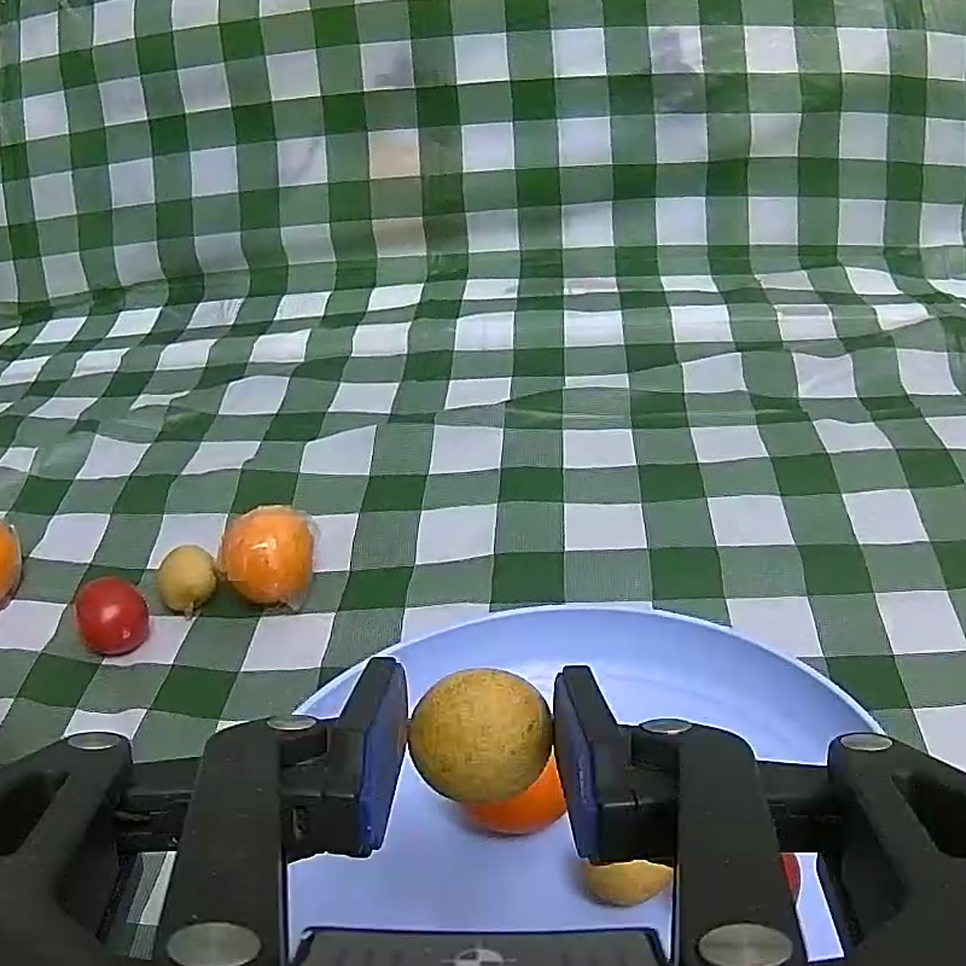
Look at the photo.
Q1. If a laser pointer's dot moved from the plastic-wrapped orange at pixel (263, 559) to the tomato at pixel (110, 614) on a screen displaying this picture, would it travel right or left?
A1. Left.

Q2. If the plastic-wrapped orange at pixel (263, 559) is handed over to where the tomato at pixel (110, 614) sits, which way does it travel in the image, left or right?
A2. Left.

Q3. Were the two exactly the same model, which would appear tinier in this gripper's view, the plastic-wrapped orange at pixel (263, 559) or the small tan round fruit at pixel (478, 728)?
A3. The plastic-wrapped orange.

